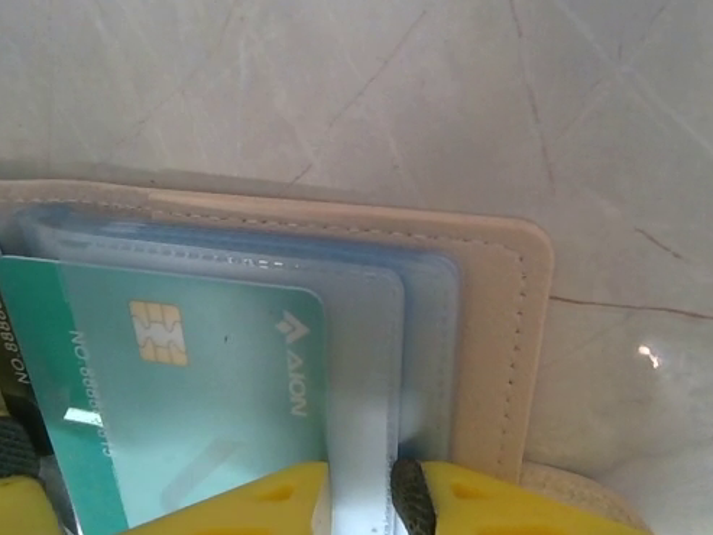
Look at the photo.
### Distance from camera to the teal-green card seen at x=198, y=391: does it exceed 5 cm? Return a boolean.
True

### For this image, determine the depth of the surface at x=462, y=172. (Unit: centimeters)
7.3 cm.

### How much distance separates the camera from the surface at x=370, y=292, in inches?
3.0 in.

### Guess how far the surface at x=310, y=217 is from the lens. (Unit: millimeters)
82 mm.

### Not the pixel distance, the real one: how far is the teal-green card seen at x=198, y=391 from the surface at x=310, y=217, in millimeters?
33 mm.

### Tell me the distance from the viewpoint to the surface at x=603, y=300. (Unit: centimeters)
7.5 cm.

